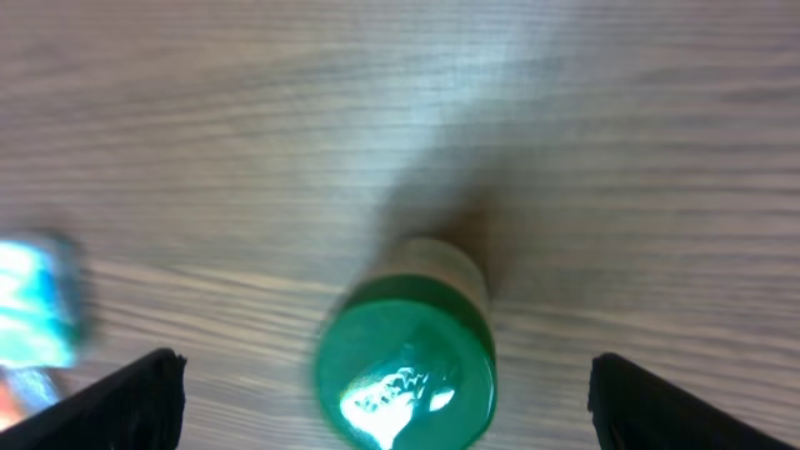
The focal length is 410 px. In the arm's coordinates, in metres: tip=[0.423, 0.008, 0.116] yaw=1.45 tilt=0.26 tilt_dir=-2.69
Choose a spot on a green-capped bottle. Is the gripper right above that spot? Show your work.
Green-capped bottle: pixel (404, 368)
Where the gripper would land: (409, 322)
Error right in the image ~ 0.000 m
Error up in the image ~ -0.014 m
Image right, in the arm's axes = (cos(yaw), sin(yaw)) = (cos(1.45), sin(1.45)) = (0.121, 0.993)
Image up, in the arm's axes = (-sin(yaw), cos(yaw)) = (-0.993, 0.121)
Move = error right * image right + error up * image up = 0.000 * (0.121, 0.993) + (-0.014) * (-0.993, 0.121) = (0.014, -0.002) m
Target = tip + move = (0.423, 0.008) + (0.014, -0.002) = (0.437, 0.006) m
Distance to move = sqrt(0.014**2 + (-0.002)**2) = 0.014 m
Lined up (within 0.02 m)? 0.014 < 0.02, so yes
